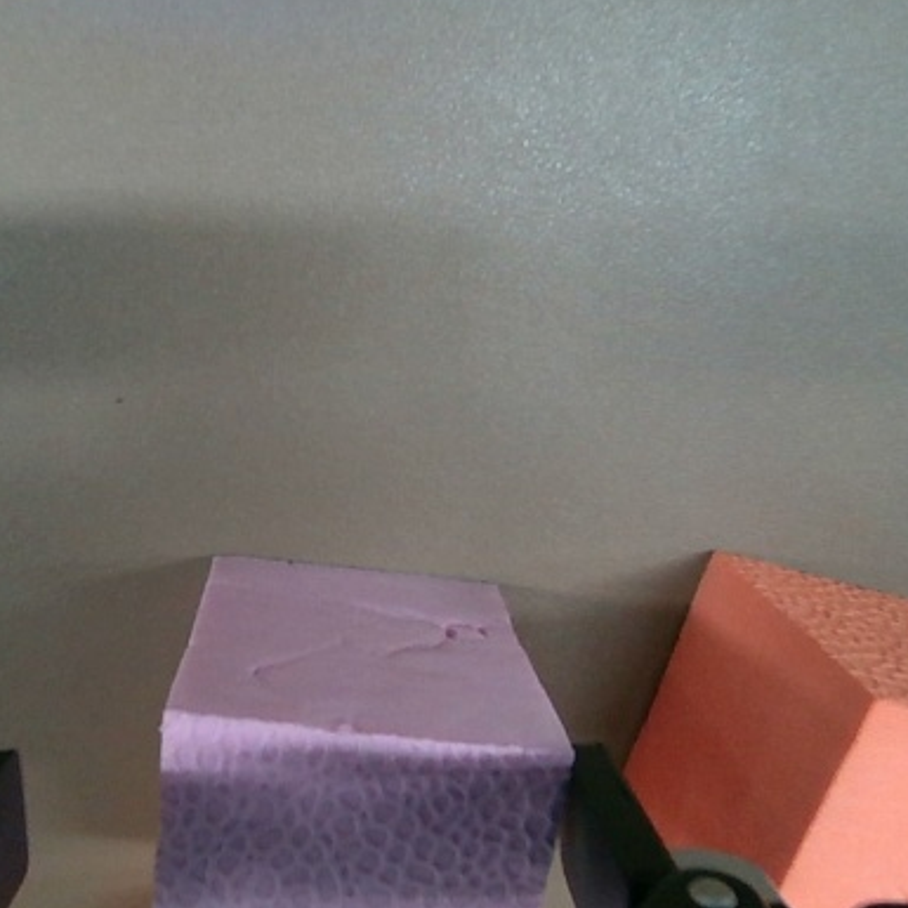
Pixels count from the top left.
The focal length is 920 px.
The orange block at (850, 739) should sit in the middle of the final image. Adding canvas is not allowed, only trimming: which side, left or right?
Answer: left
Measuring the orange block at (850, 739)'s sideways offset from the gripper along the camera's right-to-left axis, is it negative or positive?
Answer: negative
